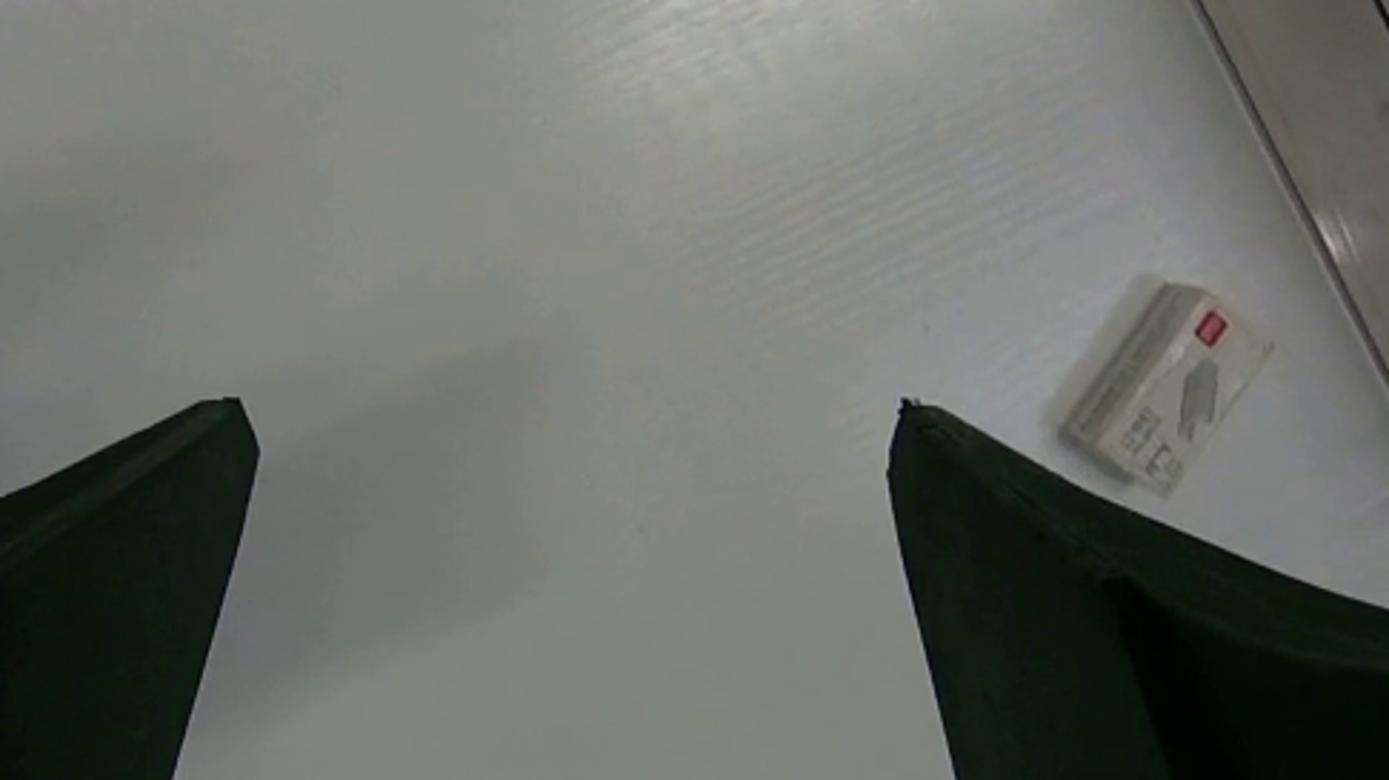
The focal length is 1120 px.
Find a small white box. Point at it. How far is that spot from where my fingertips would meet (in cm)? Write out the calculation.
Where the fingertips would meet: at (560, 432), depth ≈ 14.9 cm
Small white box: at (1187, 361), depth ≈ 31.8 cm
Forward = object depth - fingertip depth = 31.8 - 14.9 = 16.9 cm
Right of the fingertips ≈ 17.1 cm
Down from the fingertips ≈ 0.1 cm
Straight-line distance = √(forward² + right² + down²) = √(16.9² + 17.1² + 0.1²) = 24.0 cm
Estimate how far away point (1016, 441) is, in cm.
32.3
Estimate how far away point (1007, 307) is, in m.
0.317
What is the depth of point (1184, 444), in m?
0.322
